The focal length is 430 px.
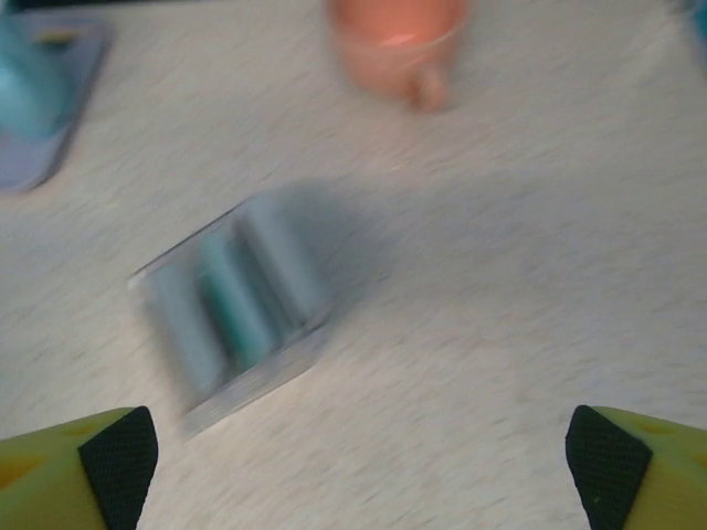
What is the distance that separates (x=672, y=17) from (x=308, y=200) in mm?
407

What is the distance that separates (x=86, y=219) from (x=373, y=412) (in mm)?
283

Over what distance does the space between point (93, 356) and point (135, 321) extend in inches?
1.44

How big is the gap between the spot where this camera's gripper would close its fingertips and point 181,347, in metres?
0.187

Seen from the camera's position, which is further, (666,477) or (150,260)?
(150,260)

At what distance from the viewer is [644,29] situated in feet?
1.375

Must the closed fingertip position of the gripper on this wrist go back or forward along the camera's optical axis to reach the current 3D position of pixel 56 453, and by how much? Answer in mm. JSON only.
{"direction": "back", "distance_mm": 24}

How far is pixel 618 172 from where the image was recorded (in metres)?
0.353

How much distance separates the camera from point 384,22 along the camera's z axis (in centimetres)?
40.6

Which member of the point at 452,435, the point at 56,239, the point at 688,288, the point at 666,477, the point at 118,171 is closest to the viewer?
the point at 666,477

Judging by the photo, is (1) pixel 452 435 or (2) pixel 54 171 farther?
(2) pixel 54 171

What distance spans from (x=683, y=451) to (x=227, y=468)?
0.266 meters

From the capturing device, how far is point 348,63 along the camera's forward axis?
346 mm

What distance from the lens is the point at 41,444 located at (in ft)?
0.238

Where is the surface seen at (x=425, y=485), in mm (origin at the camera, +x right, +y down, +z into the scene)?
(44, 134, 267)

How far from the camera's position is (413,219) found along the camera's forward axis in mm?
344

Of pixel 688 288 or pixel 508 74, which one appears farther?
pixel 508 74

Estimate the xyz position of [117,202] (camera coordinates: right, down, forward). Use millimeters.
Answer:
(-201, -57, 364)

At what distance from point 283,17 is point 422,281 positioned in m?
0.327

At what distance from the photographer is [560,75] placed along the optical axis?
39.9 centimetres

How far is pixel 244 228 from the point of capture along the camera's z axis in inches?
10.19

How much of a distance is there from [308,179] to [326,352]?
148 mm

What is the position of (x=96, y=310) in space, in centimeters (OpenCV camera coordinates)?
(-19.5, 3.1, 32.4)

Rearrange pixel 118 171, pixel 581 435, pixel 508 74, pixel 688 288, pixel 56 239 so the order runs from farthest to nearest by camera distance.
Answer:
1. pixel 508 74
2. pixel 118 171
3. pixel 56 239
4. pixel 688 288
5. pixel 581 435

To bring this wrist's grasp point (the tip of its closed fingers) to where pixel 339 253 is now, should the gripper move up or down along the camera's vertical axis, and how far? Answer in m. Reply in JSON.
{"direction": "up", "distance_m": 0.047}

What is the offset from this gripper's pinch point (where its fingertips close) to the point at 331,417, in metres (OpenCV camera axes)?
(-0.017, 0.064, 0.192)

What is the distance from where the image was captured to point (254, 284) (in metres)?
0.253
